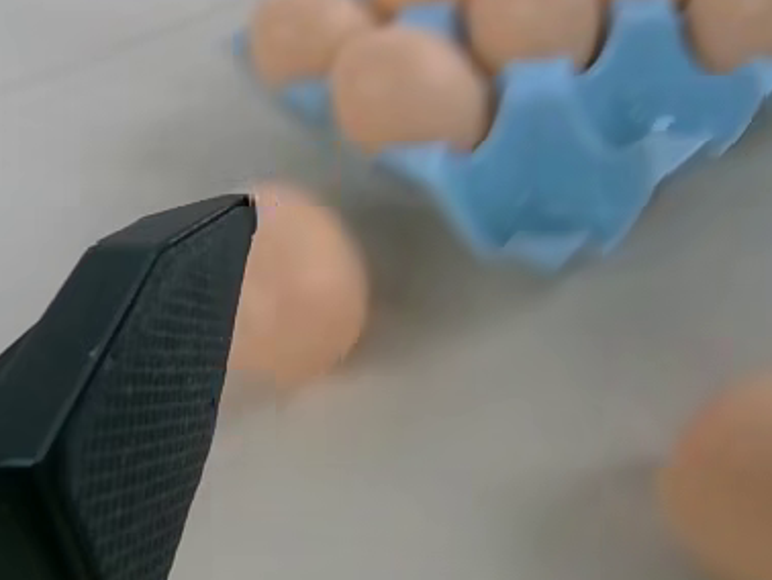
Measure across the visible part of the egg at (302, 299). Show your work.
Actual size: about 4.0 cm
Endpoints: (291, 386), (316, 200)
Size in the image = sqrt((316 - 291)^2 + (386 - 200)^2) = 188 px
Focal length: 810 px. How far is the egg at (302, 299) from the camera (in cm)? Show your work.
Depth = focal length * actual size / size in the image = 810 * 4.0 / 188 = 17.2 cm
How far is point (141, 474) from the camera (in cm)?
6.8
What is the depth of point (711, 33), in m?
0.233
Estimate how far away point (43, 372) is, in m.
0.061
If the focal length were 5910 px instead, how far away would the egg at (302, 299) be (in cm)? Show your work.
Depth = focal length * actual size / size in the image = 5910 * 4.0 / 188 = 125.7 cm
